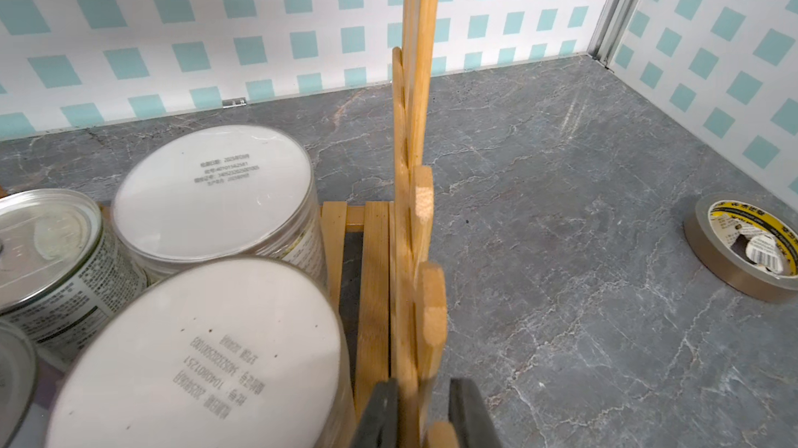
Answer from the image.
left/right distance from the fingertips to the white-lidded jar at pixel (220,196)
I'd say 9.0 centimeters left.
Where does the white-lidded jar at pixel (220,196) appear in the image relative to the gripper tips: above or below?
The white-lidded jar at pixel (220,196) appears above the gripper tips in the image.
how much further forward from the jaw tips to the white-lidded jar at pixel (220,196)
Roughly 8.5 centimeters.
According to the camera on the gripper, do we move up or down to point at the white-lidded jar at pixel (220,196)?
Up, in the camera frame.
